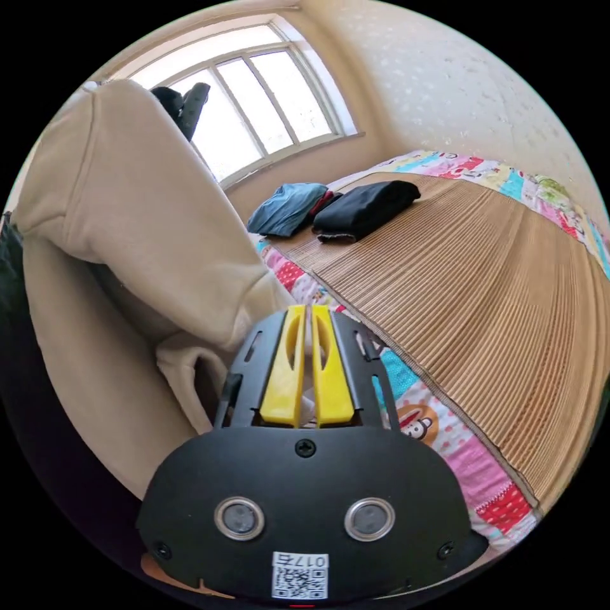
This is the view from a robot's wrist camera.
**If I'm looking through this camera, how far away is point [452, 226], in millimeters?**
428

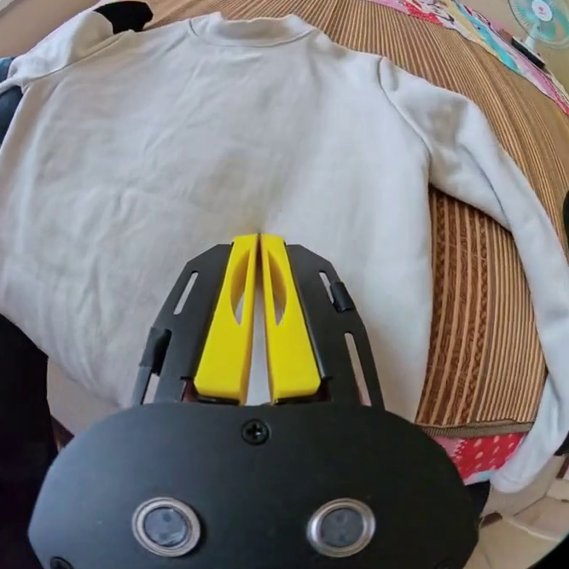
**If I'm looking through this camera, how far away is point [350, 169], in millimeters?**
217

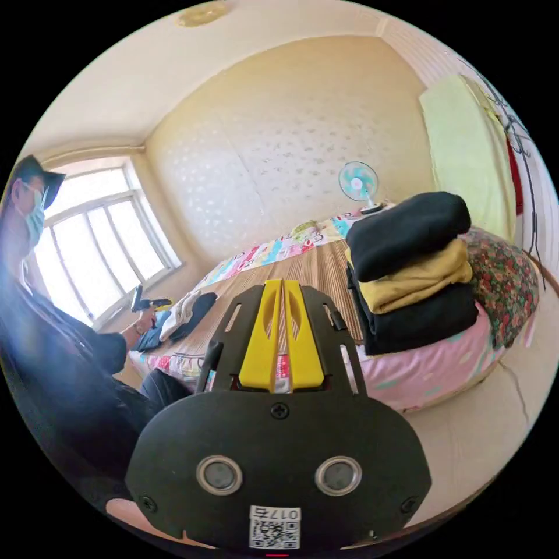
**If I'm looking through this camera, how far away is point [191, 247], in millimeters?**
2754

